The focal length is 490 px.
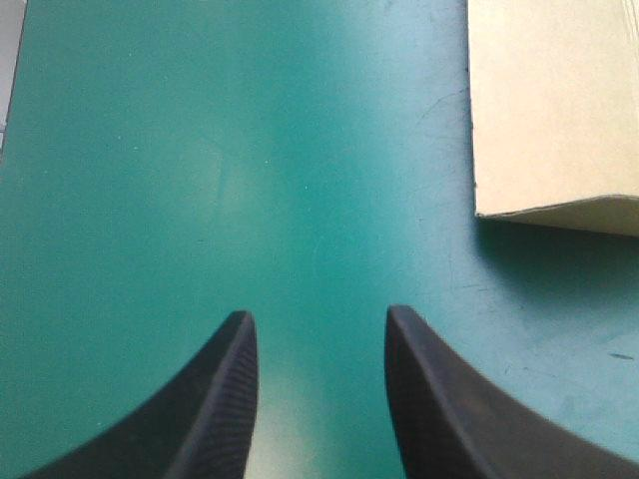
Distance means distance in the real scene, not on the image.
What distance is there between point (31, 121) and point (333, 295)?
296 mm

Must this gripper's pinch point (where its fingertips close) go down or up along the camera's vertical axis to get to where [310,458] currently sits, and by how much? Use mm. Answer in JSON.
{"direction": "down", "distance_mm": 91}

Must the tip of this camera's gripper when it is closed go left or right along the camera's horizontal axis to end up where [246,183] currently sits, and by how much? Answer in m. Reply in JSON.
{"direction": "left", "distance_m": 0.047}

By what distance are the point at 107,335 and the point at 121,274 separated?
39mm

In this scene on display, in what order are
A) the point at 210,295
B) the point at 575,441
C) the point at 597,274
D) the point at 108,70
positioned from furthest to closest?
the point at 108,70 → the point at 210,295 → the point at 597,274 → the point at 575,441

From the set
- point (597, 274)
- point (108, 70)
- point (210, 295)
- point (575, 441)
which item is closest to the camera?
point (575, 441)

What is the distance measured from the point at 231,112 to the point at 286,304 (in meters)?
0.147

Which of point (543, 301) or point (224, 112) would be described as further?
point (224, 112)

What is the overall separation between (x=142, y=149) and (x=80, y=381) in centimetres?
16.0

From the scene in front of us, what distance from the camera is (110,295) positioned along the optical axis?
12.54 inches

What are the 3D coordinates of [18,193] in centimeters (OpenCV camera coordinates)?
(-22.3, -1.7, 37.6)

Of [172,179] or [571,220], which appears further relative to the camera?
[172,179]

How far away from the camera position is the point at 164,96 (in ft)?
1.224

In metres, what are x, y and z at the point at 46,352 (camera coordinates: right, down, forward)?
(-0.170, 0.087, 0.316)

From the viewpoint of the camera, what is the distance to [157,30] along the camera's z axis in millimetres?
403

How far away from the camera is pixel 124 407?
0.944 feet

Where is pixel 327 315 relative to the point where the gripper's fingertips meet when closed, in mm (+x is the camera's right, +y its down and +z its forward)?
(5, 25, 155)

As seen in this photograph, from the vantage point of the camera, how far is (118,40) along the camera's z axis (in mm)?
412

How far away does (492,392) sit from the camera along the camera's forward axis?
80 mm

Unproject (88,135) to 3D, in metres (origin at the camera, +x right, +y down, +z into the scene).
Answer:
(-0.173, -0.061, 0.379)

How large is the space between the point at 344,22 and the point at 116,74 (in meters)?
0.187

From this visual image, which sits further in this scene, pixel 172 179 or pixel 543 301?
pixel 172 179

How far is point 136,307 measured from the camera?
310 millimetres

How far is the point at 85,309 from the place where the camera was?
0.320m

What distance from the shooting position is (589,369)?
0.762 feet

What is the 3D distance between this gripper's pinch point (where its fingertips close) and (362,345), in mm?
151

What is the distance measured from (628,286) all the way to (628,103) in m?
0.101
